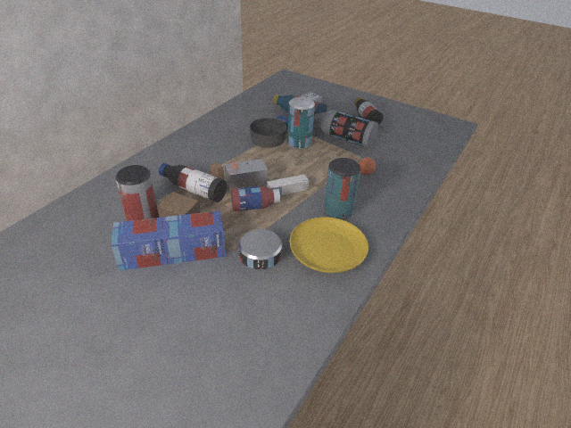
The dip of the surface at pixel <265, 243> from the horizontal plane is 0°.
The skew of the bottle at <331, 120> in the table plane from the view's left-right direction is 31°.
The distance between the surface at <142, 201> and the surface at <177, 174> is 5.8 inches.
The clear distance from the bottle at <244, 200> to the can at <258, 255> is 3.3 inches.
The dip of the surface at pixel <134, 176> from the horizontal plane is 1°.
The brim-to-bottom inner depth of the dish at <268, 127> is 1.3 inches.
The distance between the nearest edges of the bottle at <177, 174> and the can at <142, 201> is 3.3 inches.
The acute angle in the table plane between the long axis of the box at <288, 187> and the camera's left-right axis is 21°.
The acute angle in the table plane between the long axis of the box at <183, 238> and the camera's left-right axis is 13°.
